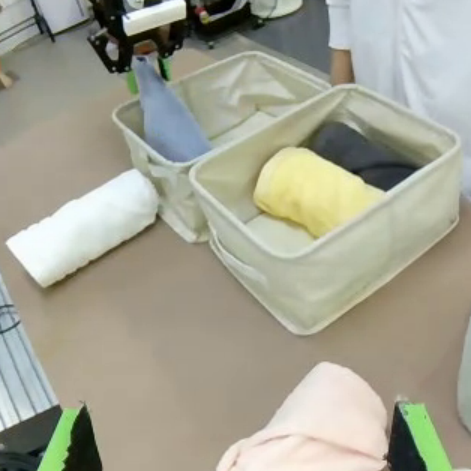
[request] Which side of the yellow roll @ 305,191, right or left from the camera's view, can a gripper come in from sideways with no risk of bumping the white roll @ 99,221?
(A) left
(B) right
[reply] (B) right
[request] From the camera's viewpoint, would 'go left of the white roll @ 99,221' be a good hint for finding the yellow roll @ 305,191?
(A) no
(B) yes
[reply] (A) no
